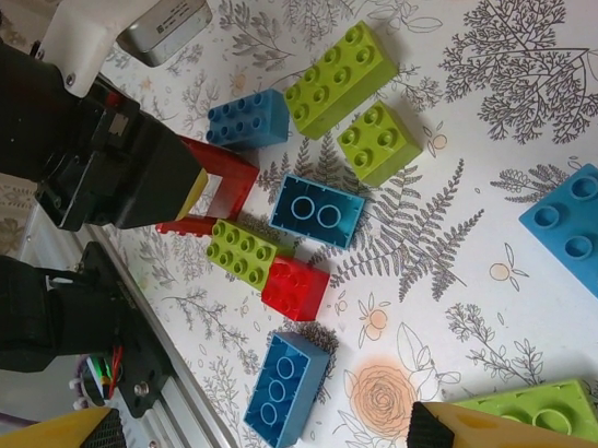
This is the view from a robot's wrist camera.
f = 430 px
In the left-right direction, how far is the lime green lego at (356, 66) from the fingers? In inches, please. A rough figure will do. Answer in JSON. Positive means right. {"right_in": 2}
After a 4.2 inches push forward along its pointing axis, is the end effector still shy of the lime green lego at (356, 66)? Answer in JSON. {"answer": true}
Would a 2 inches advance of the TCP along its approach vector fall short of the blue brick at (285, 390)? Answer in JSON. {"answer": true}
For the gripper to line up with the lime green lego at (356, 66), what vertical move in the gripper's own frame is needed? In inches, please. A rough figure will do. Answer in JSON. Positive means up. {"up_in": 3}
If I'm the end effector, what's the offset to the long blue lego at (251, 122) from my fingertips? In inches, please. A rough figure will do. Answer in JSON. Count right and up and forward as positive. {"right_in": 0, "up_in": 1, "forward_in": 9}
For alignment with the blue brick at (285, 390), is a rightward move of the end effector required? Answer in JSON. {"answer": true}
